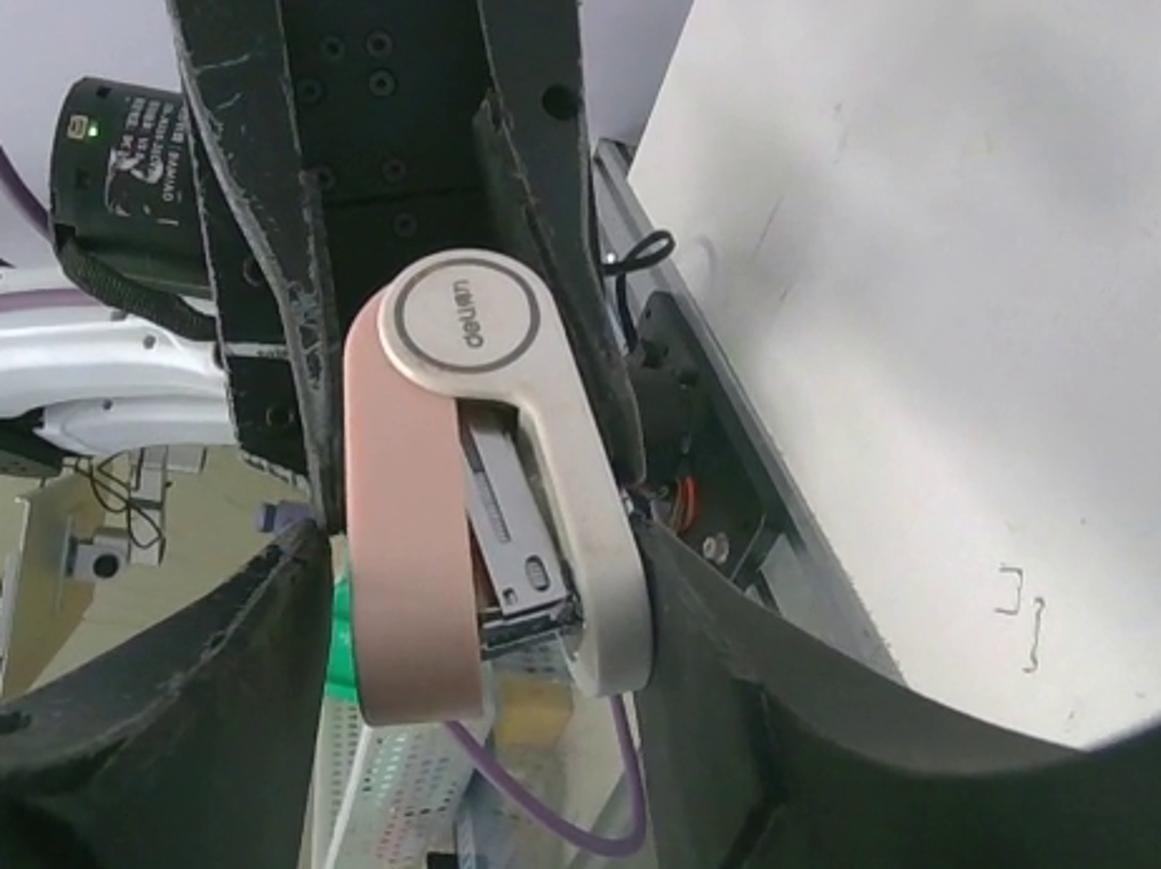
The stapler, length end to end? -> 2.3 inches
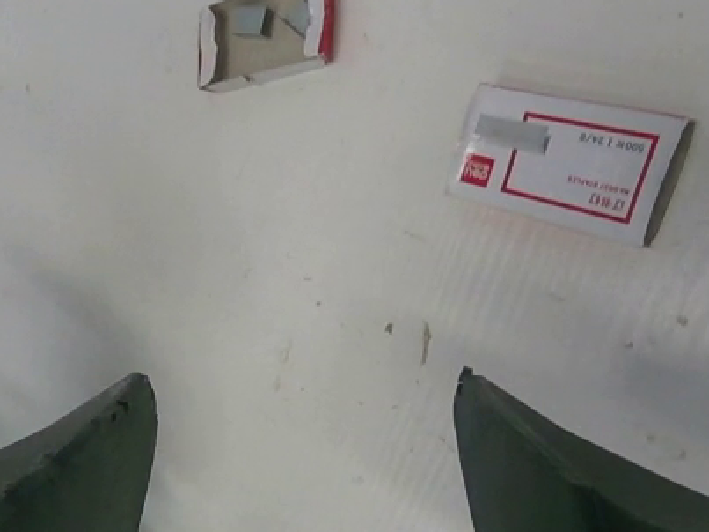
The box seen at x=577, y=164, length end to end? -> 2.6 inches
